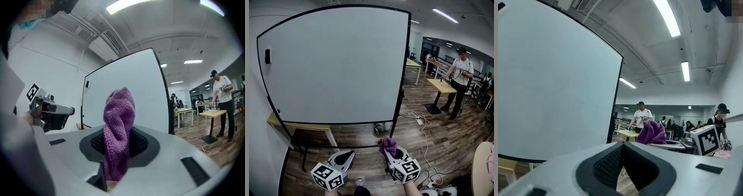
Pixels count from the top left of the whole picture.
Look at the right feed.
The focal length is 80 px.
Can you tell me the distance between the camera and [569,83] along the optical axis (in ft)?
1.383

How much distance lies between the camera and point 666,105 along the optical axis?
3979mm

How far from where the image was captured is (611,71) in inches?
25.87

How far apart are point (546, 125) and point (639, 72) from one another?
4.324 meters

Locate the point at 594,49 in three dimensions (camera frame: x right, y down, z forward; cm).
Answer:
(-19.0, -34.4, 53.3)

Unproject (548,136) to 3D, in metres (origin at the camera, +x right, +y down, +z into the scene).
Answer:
(-0.374, 0.197, 0.324)

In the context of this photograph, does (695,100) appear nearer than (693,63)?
No

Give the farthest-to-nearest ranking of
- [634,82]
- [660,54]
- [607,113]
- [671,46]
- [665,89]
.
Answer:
[634,82] → [665,89] → [660,54] → [671,46] → [607,113]

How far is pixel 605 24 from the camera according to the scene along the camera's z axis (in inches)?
70.22

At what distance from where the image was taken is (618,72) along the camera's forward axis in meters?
0.716

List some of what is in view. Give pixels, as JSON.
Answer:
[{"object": "board", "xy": [524, 83]}]

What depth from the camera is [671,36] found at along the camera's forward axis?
5.888ft

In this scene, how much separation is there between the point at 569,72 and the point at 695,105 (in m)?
4.573

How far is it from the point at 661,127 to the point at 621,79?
360.8 centimetres

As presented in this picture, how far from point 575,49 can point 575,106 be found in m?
0.351

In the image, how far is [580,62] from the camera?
46.9cm

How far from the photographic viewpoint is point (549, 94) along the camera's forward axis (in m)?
0.345

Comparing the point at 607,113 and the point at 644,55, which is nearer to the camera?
the point at 607,113
